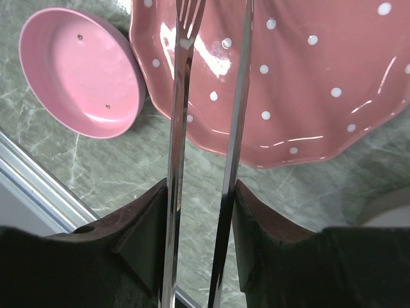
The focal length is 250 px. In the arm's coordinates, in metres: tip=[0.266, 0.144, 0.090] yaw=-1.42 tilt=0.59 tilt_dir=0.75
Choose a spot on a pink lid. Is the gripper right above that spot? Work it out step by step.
Pink lid: at (81, 74)
Spot straight below the gripper: (230, 148)
Offset right in the picture ≈ -0.151 m
Offset up in the picture ≈ 0.051 m
Picture right, in the arm's axes = (cos(yaw), sin(yaw)) = (cos(-1.42), sin(-1.42)) = (0.150, -0.989)
Picture up, in the arm's axes = (-sin(yaw), cos(yaw)) = (0.989, 0.150)
Move = offset right × picture right + offset up × picture up = -0.151 × (0.150, -0.989) + 0.051 × (0.989, 0.150) = (0.028, 0.157) m
Target = tip + move = (0.266, 0.144) + (0.028, 0.157) = (0.294, 0.301) m
Length of the move = √(0.028² + 0.157²) = 0.159 m
Lined up (within 0.02 m)? 0.159 ≥ 0.02, so no
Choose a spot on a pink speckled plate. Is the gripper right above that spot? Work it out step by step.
Pink speckled plate: at (307, 84)
Spot straight below the gripper: (230, 148)
Offset right in the picture ≈ 0.051 m
Offset up in the picture ≈ 0.050 m
Picture right, in the arm's axes = (cos(yaw), sin(yaw)) = (cos(-1.42), sin(-1.42)) = (0.150, -0.989)
Picture up, in the arm's axes = (-sin(yaw), cos(yaw)) = (0.989, 0.150)
Move = offset right × picture right + offset up × picture up = 0.051 × (0.150, -0.989) + 0.050 × (0.989, 0.150) = (0.057, -0.043) m
Target = tip + move = (0.266, 0.144) + (0.057, -0.043) = (0.323, 0.101) m
Length of the move = √(0.057² + (-0.043)²) = 0.071 m
Lined up (within 0.02 m)? 0.071 ≥ 0.02, so no
